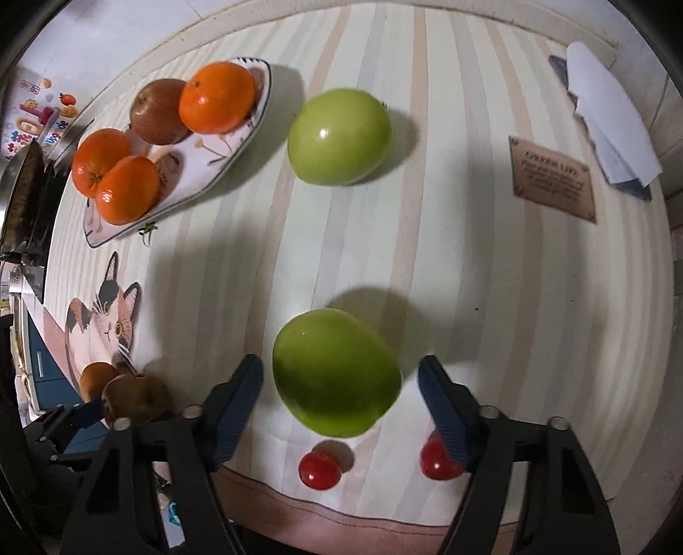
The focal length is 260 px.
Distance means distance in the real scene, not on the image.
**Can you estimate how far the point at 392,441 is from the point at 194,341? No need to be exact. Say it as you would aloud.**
fifteen centimetres

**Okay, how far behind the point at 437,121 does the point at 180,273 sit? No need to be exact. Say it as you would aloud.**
four centimetres

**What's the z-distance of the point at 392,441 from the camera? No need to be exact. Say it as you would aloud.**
thirteen centimetres

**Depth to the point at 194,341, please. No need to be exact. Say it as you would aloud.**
seventeen centimetres

